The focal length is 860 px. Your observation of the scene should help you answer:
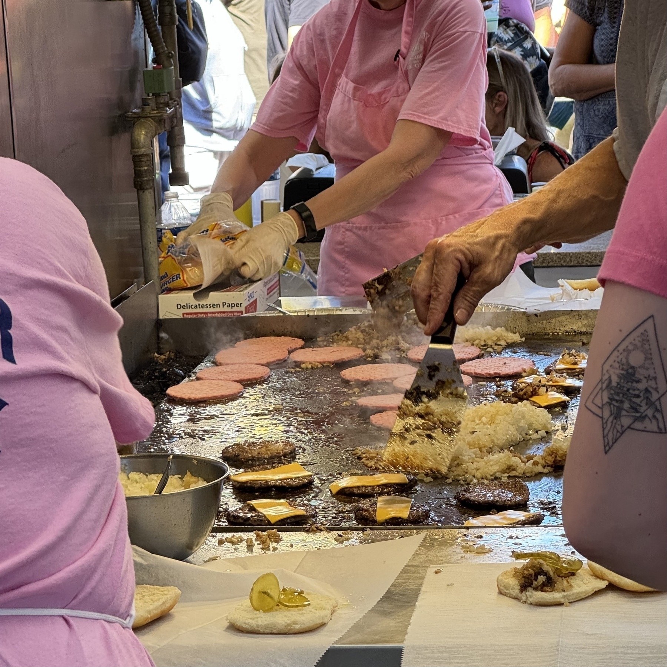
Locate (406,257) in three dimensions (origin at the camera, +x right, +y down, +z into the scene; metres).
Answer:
(0.30, -0.32, 3.57)

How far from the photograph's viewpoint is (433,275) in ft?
6.91

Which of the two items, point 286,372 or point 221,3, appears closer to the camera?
point 286,372

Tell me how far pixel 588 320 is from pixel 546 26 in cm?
605

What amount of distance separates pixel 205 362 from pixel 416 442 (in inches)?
48.1

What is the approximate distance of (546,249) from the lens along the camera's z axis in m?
5.30

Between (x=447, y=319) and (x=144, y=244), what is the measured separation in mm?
1729

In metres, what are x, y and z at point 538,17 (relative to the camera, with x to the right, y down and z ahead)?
(1.99, -3.07, 8.40)

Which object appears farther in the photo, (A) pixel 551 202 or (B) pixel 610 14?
(B) pixel 610 14

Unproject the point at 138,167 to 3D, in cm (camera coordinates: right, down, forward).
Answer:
(-75, -64, 332)

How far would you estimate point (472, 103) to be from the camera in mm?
3338

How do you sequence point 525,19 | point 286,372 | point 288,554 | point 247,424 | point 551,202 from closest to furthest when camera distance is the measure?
point 288,554 < point 551,202 < point 247,424 < point 286,372 < point 525,19

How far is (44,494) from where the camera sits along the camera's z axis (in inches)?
41.4

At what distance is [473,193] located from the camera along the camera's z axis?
11.8 ft

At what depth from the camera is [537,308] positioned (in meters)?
3.59

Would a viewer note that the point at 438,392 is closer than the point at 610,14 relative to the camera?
Yes

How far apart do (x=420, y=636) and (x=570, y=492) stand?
58 centimetres

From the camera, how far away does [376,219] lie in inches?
142

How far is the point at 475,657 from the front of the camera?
4.43 ft

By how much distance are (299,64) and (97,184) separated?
1.08 m

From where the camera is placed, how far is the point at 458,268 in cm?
209

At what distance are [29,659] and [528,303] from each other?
299 cm

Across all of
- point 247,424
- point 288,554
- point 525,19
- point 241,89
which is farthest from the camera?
point 241,89
